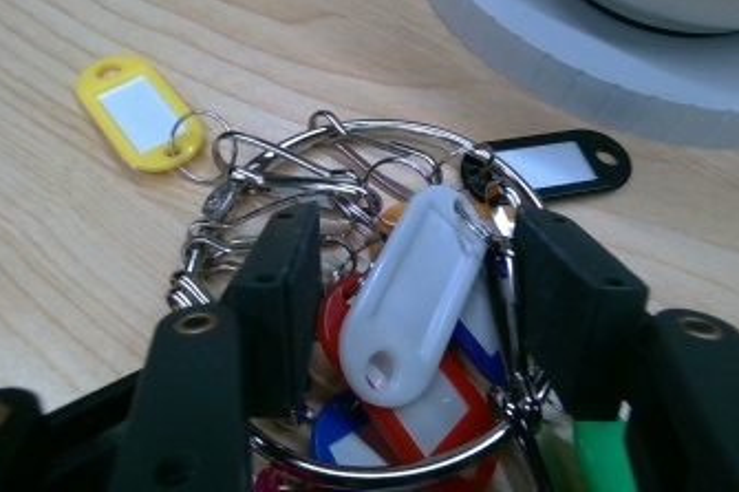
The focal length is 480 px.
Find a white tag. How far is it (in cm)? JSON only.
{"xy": [411, 298], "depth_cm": 9.2}
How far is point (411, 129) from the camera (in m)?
0.134
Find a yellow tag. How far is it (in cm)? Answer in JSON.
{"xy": [131, 102], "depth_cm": 13.1}
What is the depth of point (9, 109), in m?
0.132
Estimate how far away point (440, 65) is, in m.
0.148
